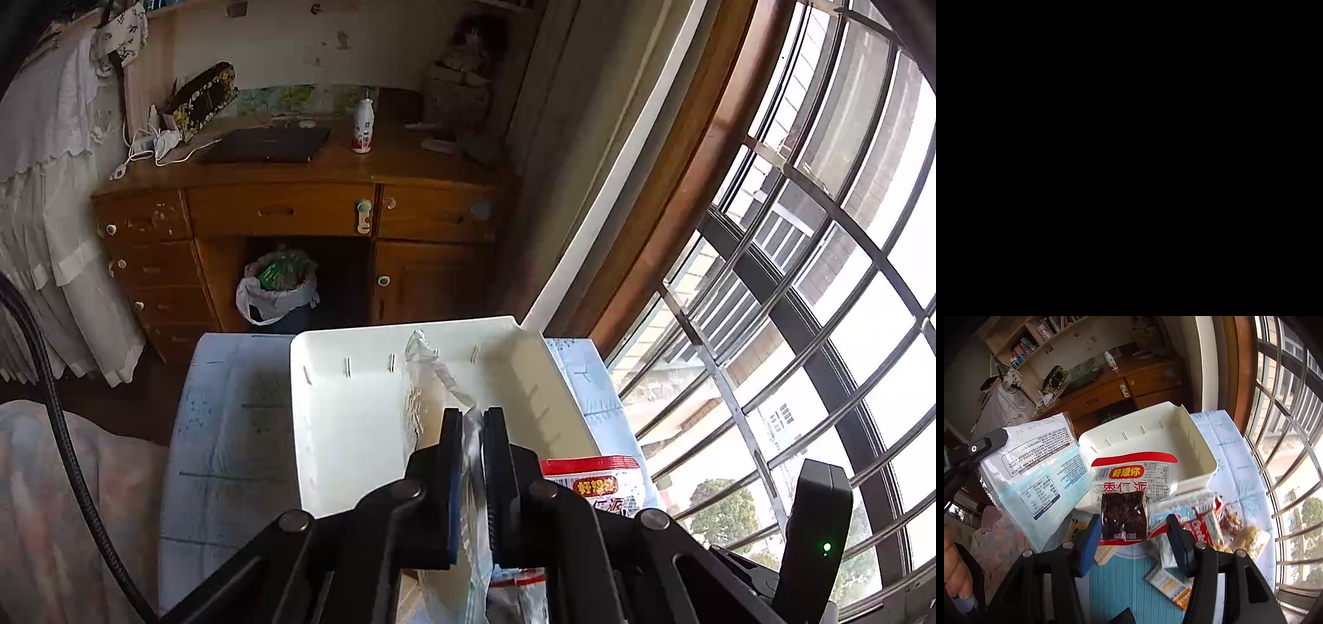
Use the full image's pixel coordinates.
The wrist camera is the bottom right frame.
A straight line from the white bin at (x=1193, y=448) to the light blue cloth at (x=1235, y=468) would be 12.6cm long.
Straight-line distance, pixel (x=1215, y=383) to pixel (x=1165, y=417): 37.6cm.
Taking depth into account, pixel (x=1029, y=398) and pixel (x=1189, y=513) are 147.2cm apart.
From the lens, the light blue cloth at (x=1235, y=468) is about 30.1cm away.
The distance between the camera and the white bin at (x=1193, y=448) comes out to 35.7cm.
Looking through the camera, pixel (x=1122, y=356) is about 87.2cm away.
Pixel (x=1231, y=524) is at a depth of 22.8cm.
